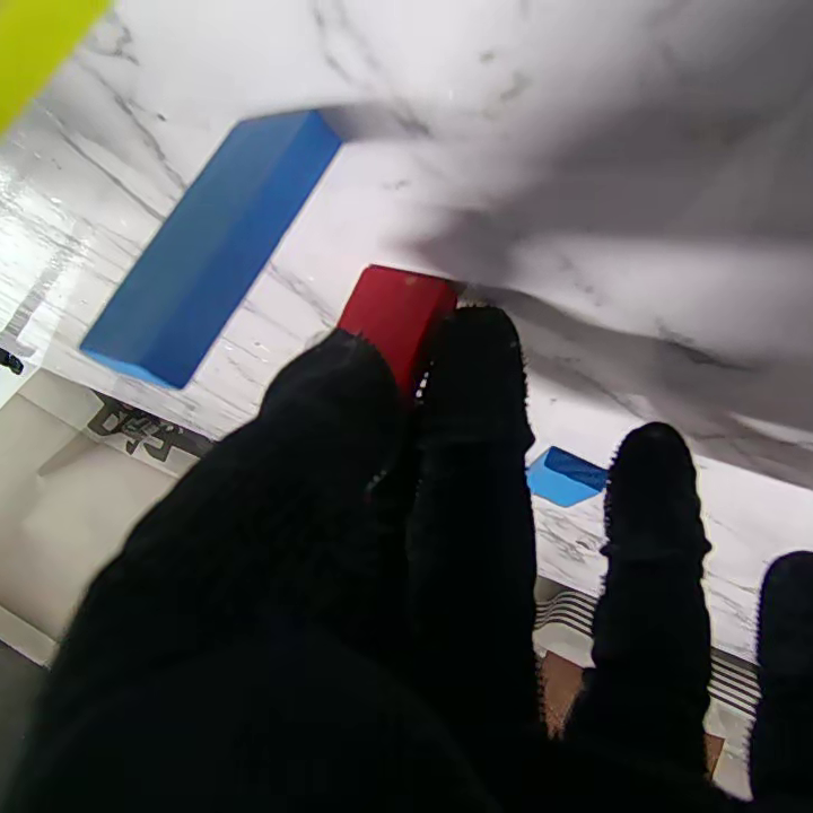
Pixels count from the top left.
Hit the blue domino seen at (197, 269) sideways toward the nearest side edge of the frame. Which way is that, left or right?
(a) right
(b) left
(b) left
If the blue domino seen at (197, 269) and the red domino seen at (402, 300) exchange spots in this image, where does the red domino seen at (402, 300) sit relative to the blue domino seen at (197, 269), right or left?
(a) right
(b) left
(b) left
